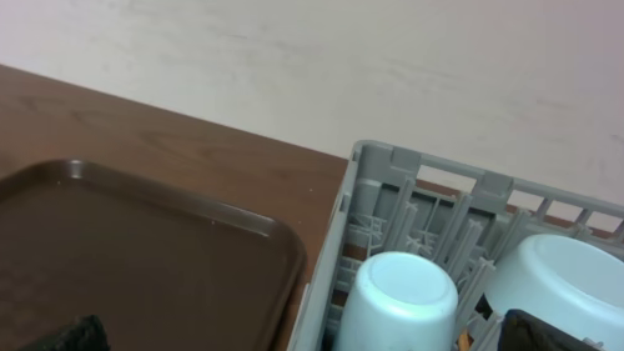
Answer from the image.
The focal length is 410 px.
(1) Quick check: fingertips to the brown serving tray at (76, 241), along the approach axis, how far? A rough figure will do. Write numbers in words.
Solution: twenty-three centimetres
(2) Is the gripper currently to the right of the brown serving tray at (76, 241), so that it must move left? Reply YES or NO.
Solution: YES
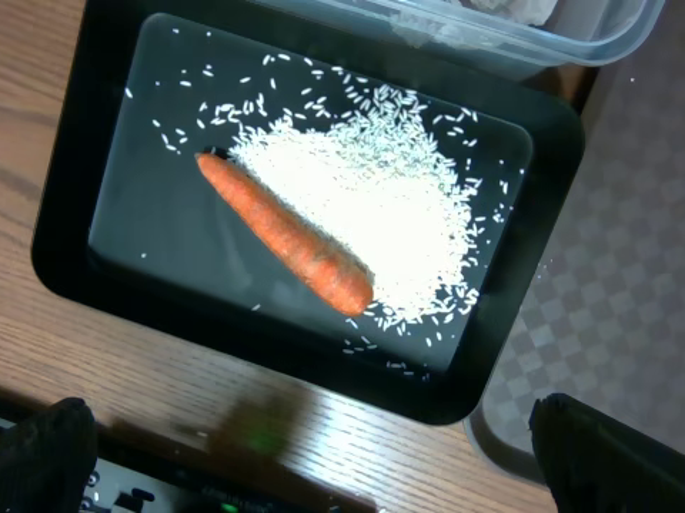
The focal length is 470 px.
(3) Quick check: fingertips to the black tray at (133, 254), along the approach axis, how far? A rough figure will do. Write numbers in words.
Solution: twenty centimetres
(4) Is the gripper currently to the right of the black tray at (133, 254), so that it must move left? Reply YES or NO.
Solution: YES
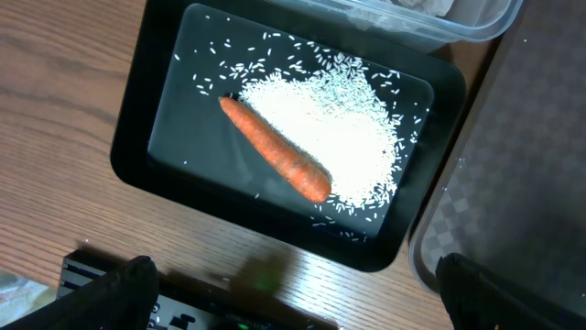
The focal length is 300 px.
(5) Quick check: fingertips to the carrot at (304, 175), along the approach axis, how far? A rough figure will do. Write numbers in words.
Solution: seventeen centimetres
(6) Is the gripper currently to the right of the black tray at (174, 181), so that it must move left? Reply YES or NO.
Solution: YES
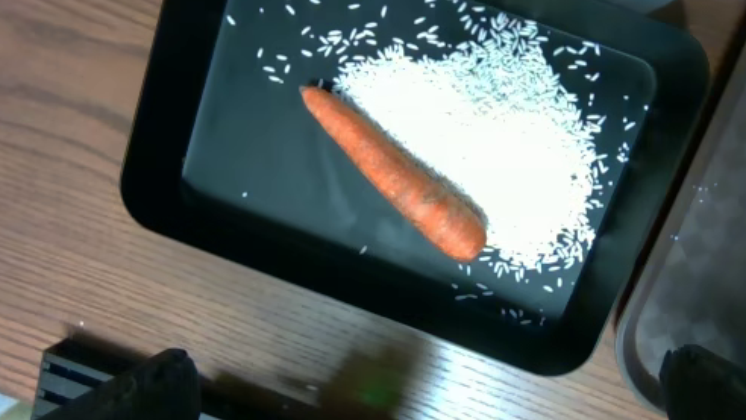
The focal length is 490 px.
(7) Quick check: fingertips to the black tray at (185, 197), along the approach axis, how far? A rough figure will do. Write numbers in words.
Solution: twenty centimetres
(8) Is the gripper currently to the right of the black tray at (185, 197), so that it must move left? Reply YES or NO.
Solution: YES
